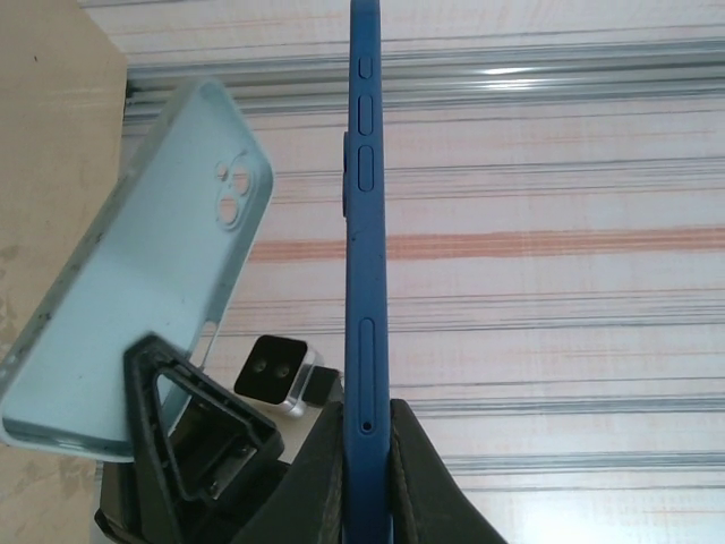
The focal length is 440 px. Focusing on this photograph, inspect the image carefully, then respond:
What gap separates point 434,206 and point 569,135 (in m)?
0.23

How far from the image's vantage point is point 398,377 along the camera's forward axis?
1.996 feet

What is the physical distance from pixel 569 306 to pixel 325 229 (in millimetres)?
361

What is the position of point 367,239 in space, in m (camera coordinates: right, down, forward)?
(0.002, -0.006, 0.087)

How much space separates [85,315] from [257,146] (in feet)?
0.37

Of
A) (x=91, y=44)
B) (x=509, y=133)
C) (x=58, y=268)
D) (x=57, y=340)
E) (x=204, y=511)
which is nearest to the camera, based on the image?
(x=57, y=340)

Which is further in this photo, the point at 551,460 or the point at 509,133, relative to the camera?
the point at 509,133

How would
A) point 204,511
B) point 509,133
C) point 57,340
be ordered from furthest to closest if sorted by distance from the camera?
point 509,133
point 204,511
point 57,340

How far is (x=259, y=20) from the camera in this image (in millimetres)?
562

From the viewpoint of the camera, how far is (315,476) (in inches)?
2.56

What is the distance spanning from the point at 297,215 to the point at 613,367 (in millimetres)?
491

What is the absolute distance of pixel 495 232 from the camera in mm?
637

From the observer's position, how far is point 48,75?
47.4 cm

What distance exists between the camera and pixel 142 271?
169 millimetres

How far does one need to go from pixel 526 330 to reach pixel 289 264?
346 millimetres

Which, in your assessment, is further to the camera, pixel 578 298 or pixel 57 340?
pixel 578 298

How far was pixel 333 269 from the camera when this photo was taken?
0.64 meters

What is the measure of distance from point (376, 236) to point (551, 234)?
612mm

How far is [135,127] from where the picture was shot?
26.41 inches

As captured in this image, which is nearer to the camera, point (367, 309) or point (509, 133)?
point (367, 309)

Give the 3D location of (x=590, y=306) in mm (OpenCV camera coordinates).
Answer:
(326, 52, 614)

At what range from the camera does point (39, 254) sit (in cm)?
45.5

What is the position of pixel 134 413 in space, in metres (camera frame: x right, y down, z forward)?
(-0.085, 0.055, 0.166)
